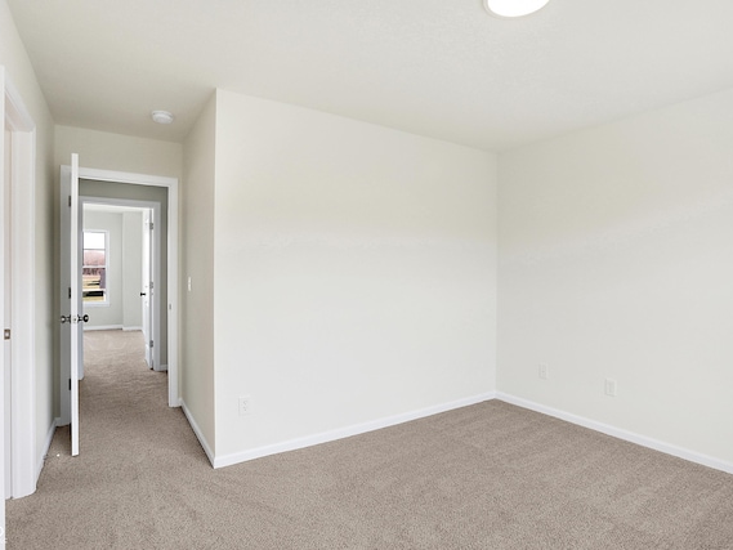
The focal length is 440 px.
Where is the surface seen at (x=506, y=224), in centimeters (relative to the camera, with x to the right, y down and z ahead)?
(137, -49, 421)

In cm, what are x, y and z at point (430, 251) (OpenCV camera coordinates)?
(57, -20, 386)

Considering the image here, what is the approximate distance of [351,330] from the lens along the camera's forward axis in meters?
3.40

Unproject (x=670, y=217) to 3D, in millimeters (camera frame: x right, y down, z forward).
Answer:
(2115, -403, 2977)

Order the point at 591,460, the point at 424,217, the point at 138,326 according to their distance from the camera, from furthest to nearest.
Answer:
the point at 138,326
the point at 424,217
the point at 591,460

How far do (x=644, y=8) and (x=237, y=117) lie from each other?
231cm

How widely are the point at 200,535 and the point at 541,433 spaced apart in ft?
8.23

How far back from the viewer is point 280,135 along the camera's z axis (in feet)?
10.1

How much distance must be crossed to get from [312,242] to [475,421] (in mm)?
2021

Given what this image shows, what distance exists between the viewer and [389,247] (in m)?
3.60

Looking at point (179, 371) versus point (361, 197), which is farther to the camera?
point (179, 371)

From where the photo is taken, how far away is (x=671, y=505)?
235 centimetres

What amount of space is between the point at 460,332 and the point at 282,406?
1.79 metres

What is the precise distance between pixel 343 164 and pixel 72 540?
272 cm

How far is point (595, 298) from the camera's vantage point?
11.3 ft

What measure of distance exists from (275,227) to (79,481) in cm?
195

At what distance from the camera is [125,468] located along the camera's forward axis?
286 cm

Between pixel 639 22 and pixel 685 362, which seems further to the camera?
pixel 685 362

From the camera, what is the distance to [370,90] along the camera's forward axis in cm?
283

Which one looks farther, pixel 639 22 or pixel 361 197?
pixel 361 197

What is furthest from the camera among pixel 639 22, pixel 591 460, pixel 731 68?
pixel 591 460

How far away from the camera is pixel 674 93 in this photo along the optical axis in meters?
2.75

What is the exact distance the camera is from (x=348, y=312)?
3.39m
